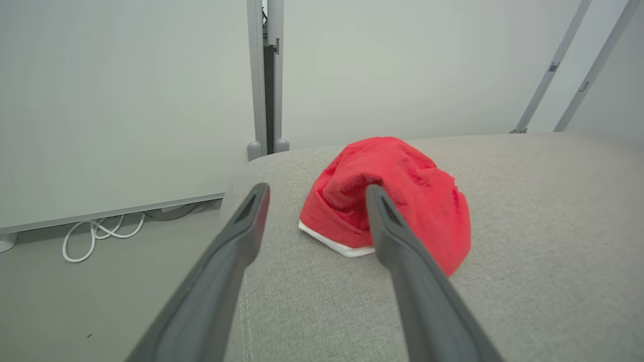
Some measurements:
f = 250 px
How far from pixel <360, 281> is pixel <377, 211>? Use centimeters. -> About 15.5 cm.
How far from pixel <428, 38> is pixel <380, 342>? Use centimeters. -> About 74.8 cm.
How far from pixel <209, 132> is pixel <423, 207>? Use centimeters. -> About 57.2 cm.
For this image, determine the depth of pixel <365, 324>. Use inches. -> About 7.6 in.
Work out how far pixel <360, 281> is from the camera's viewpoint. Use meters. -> About 0.221 m.
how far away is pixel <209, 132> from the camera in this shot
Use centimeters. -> About 61.8 cm.
